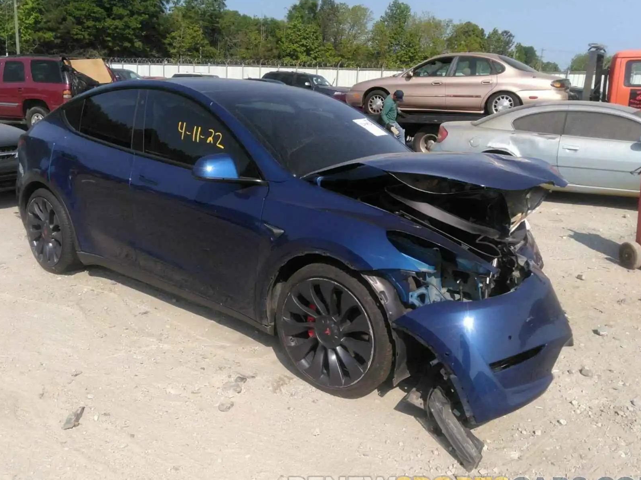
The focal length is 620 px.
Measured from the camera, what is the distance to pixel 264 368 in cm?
396

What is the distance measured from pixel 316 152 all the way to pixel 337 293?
1077mm

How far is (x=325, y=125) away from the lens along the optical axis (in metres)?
4.47

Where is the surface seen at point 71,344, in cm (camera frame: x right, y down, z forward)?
(-172, 72, 423)

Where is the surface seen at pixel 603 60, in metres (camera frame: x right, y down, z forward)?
(6.17, -3.93, 13.70)

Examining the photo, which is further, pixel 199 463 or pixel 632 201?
pixel 632 201

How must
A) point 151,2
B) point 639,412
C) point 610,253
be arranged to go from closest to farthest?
point 639,412
point 610,253
point 151,2

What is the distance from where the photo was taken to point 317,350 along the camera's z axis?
3.69 meters

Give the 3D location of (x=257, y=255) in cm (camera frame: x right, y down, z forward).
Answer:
(-39, 9, 381)

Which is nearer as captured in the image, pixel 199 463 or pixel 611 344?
pixel 199 463

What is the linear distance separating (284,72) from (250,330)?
80.9 feet

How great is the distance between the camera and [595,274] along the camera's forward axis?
5.99 m

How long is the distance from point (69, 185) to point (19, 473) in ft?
8.60

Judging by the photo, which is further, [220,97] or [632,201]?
[632,201]

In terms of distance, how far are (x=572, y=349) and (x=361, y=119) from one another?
228cm

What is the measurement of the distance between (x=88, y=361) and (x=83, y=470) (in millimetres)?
1127

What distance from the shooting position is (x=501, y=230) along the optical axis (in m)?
3.51

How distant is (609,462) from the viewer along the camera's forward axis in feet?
10.5

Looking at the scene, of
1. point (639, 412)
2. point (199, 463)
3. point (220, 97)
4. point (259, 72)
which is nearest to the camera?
point (199, 463)

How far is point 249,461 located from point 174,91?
2.66 meters

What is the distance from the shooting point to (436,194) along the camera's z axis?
11.6 feet

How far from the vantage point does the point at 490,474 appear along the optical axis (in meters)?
3.08

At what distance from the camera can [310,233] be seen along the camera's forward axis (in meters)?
3.54
